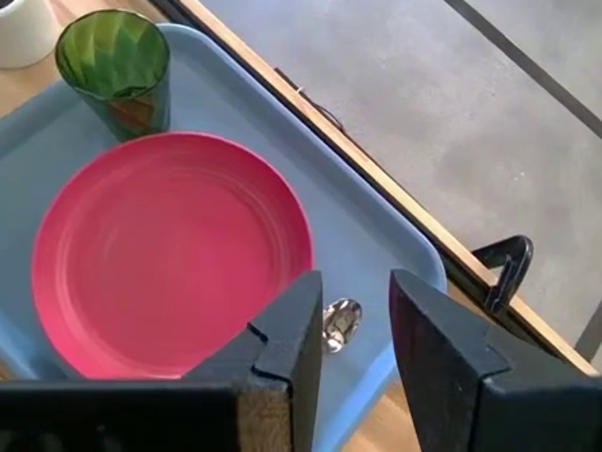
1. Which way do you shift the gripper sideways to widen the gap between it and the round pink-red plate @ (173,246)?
Right.
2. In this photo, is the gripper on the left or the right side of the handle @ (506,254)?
Left.
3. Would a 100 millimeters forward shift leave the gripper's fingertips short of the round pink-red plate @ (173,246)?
Yep.
